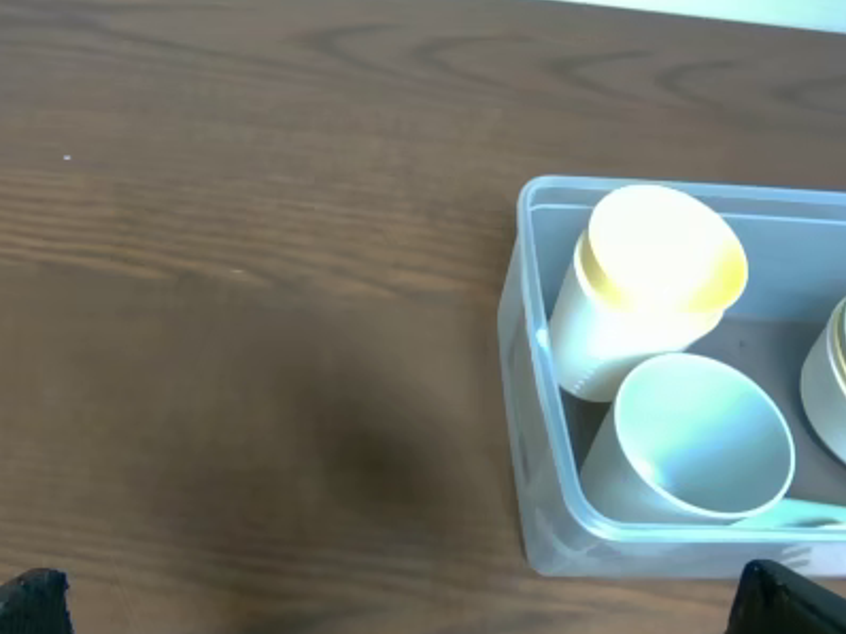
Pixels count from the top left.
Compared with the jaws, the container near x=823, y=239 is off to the right.
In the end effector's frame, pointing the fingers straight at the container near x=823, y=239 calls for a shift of 24.0 centimetres right and 3.6 centimetres down.
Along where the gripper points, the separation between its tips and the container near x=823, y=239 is 29.8 centimetres.
